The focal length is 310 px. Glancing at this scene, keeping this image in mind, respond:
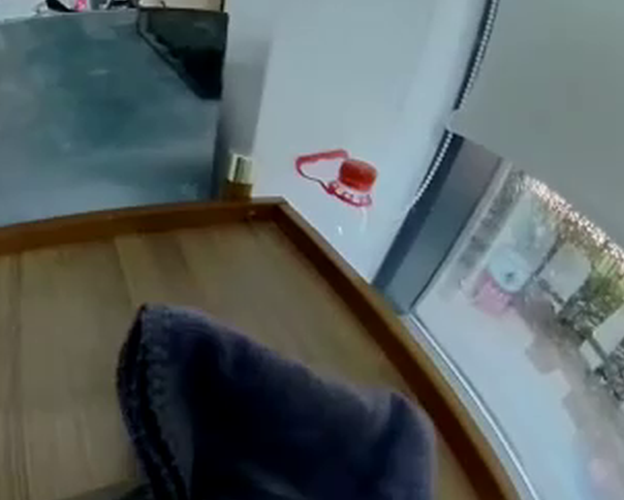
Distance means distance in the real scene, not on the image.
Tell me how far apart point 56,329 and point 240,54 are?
267 mm

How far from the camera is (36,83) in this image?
0.472 ft

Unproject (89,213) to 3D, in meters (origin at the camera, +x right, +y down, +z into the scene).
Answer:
(-0.139, -0.032, 0.171)

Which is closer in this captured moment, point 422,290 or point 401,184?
point 401,184

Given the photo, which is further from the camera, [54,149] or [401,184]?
[401,184]

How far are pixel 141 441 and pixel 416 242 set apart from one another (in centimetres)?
44.8

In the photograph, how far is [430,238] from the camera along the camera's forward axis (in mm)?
481

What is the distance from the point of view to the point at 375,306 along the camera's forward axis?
7.53 inches

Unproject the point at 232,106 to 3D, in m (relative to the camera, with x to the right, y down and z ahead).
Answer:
(-0.065, -0.136, 0.286)

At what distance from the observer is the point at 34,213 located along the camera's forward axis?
177 millimetres

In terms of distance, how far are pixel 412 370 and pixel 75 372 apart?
6.79 inches

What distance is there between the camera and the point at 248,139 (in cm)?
27.6

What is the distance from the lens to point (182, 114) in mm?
219

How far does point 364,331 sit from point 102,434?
154 mm

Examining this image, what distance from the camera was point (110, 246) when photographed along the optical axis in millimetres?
170

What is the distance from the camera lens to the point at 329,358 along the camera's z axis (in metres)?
0.166

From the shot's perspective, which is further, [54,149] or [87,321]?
[54,149]
